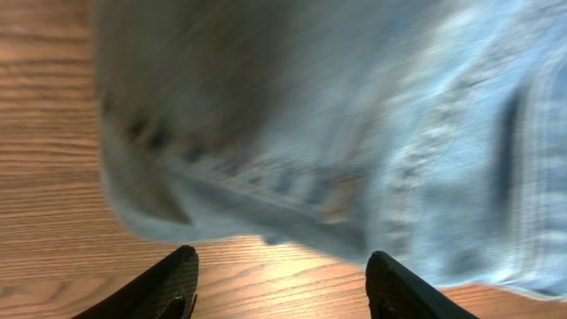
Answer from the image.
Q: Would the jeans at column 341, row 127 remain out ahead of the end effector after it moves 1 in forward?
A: yep
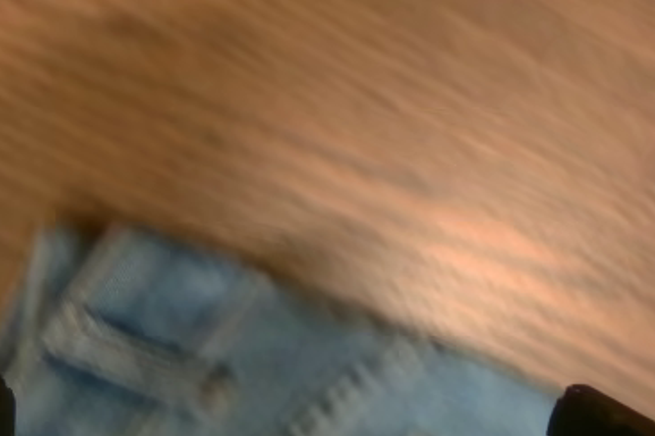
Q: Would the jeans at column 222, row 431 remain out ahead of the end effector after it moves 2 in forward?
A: yep
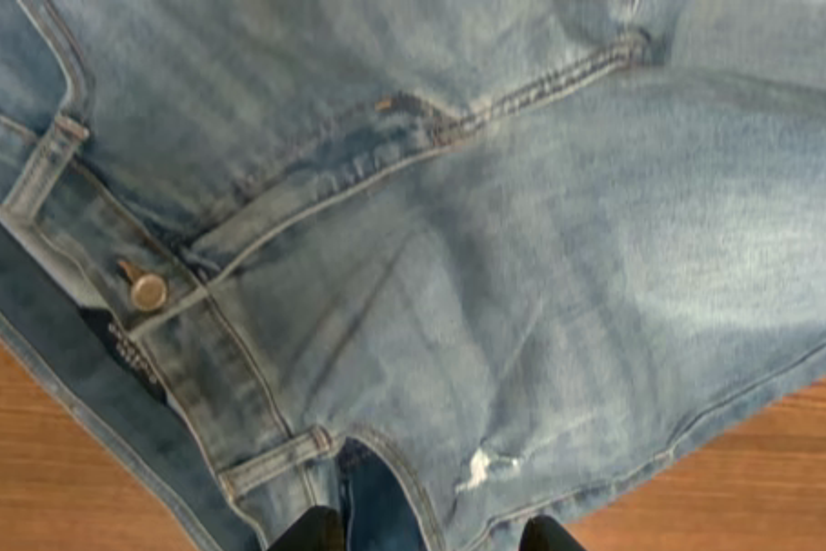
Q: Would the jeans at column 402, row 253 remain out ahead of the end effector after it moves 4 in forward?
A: yep
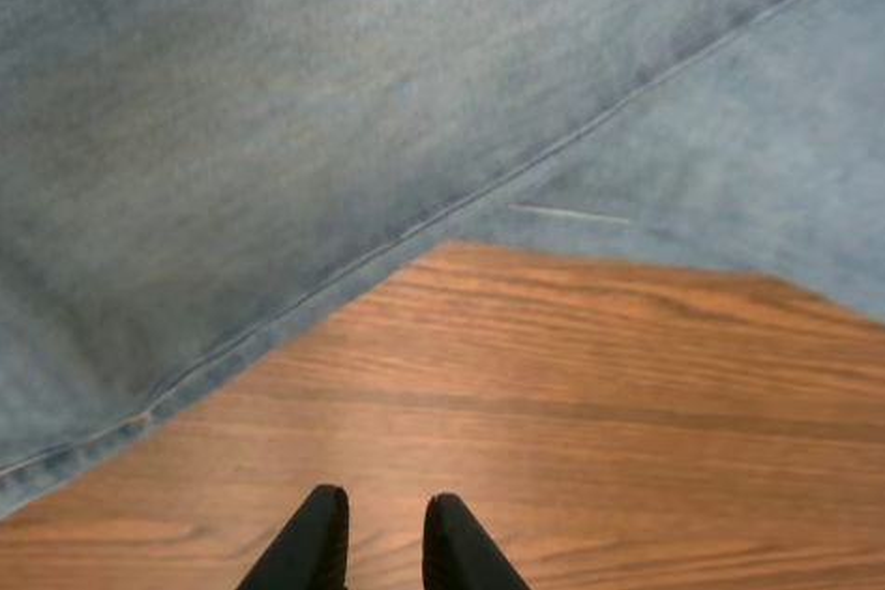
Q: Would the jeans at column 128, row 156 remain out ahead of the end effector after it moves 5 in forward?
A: yep
